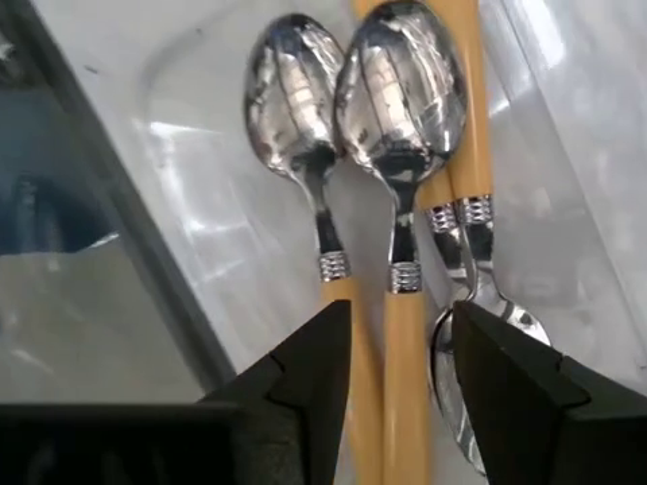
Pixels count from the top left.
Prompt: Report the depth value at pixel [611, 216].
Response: The depth is 14.7 centimeters.

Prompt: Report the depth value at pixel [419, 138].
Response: The depth is 12.4 centimeters.

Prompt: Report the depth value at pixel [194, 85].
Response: The depth is 17.9 centimeters.

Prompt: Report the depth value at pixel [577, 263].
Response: The depth is 15.2 centimeters.

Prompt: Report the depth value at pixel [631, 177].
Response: The depth is 14.4 centimeters.

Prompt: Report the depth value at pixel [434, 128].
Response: The depth is 12.3 centimeters.

